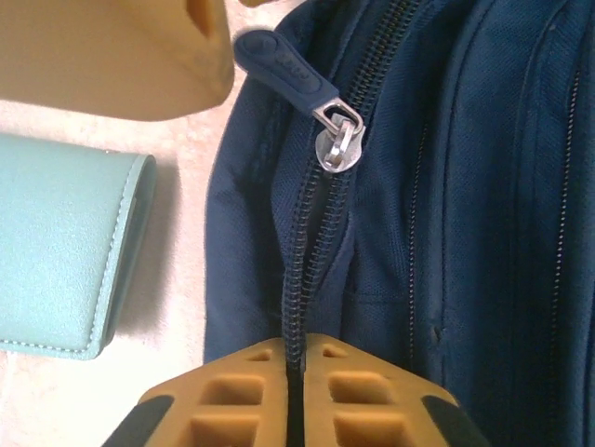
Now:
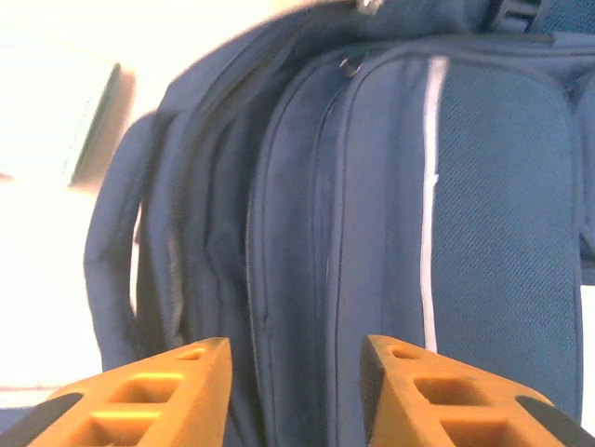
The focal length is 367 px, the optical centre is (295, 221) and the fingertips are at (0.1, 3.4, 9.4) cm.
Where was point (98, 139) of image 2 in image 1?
[139, 261]
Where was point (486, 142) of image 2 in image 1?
out of view
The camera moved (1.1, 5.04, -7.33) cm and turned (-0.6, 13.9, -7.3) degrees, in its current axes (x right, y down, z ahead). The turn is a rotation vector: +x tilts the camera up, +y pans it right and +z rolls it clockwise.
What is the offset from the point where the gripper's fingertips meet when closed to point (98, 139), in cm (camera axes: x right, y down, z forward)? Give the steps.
Match in image 1: (139, 261)
Lens distortion: small
Corrected for the turn = (139, 261) rotated by (0.6, -13.9, 7.3) degrees = (15, 233)
Disparity in y = 233 − 139 = 94 px
Pixels from centre = 233 − 221 = 12 px
Depth = (focal length × move down − pixels from centre × move ahead) ÷ disparity = (367 × 5.04 − 12 × (-7.33)) ÷ 94 = (1849.68 − (-87.96)) ÷ 94 = 1937.64 ÷ 94 = 20.6 cm
Right of the camera = (x − centre x) × depth ÷ focal length = (98 − 295) × 20.6 ÷ 367 = -11.1 cm
Down from the camera = (y − centre y) × depth ÷ focal length = (139 − 221) × 20.6 ÷ 367 = -4.6 cm
From the fingertips = (right, down, depth) − fingertips = (-11.1, -4.6, 20.6) − (0.1, 3.4, 9.4) = (-11.2, -8.0, 11.2) cm
Between the fingers? no
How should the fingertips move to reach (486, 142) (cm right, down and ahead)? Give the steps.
Match in image 1: out of view, so can't triangulate
Depth ≈ 19.3 cm
Right of the camera ≈ 10.2 cm
Down from the camera ≈ -4.2 cm
From the fingertips = (right, down, depth) − fingertips = (10.2, -4.2, 19.3) − (0.1, 3.4, 9.4) = (10.1, -7.6, 9.9) cm
Between the fingers? no
